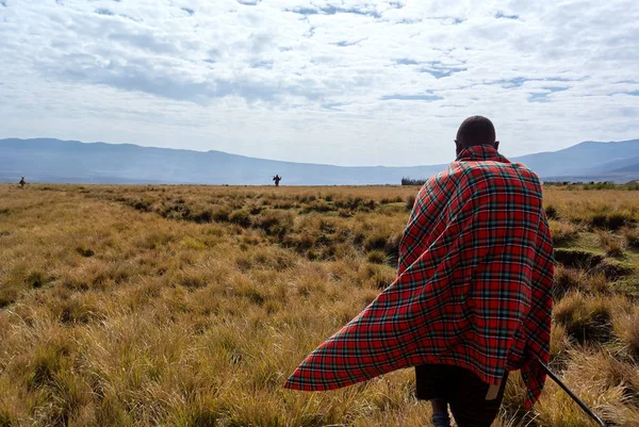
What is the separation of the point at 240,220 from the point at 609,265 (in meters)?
12.2

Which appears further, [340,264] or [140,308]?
[340,264]

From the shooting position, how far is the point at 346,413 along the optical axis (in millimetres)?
3322

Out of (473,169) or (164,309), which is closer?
(473,169)

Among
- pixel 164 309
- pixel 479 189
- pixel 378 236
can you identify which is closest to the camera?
pixel 479 189

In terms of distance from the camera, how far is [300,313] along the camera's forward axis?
216 inches

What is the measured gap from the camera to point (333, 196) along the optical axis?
18.8 meters

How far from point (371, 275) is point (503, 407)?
4.45 meters

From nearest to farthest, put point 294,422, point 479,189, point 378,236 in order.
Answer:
point 479,189 < point 294,422 < point 378,236

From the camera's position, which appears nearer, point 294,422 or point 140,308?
point 294,422

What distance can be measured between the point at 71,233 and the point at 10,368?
10238 mm

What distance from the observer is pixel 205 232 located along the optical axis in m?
12.8

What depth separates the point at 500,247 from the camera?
6.79ft

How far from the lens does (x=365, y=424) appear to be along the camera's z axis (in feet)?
9.88

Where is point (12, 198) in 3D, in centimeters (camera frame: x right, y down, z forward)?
(-2259, -110, 2672)

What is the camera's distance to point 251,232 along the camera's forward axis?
42.4 ft

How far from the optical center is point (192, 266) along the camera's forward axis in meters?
8.73

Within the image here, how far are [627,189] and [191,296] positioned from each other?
25067 millimetres

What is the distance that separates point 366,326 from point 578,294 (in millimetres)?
4590

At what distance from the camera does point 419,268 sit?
2.27 meters

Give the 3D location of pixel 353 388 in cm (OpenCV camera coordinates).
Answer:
(33, 171, 356)

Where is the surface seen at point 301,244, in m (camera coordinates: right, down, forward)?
(-0.54, 0.94, 11.09)

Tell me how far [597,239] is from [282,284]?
678 cm
